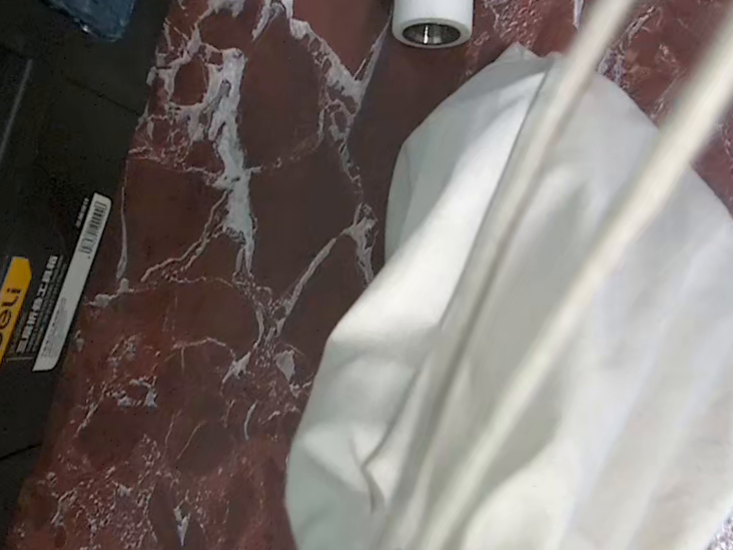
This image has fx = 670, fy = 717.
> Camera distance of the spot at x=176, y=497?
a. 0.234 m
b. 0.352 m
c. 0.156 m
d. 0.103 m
b. 0.352 m
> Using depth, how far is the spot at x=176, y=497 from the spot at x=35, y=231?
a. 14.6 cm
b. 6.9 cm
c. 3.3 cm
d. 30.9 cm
a. 14.6 cm
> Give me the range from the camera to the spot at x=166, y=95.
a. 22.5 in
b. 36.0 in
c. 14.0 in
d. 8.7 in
c. 14.0 in
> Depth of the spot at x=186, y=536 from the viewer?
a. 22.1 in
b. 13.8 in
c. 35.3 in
b. 13.8 in
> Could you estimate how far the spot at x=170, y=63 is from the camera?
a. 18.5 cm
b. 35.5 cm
b. 35.5 cm
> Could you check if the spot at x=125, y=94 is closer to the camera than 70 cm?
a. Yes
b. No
a. Yes
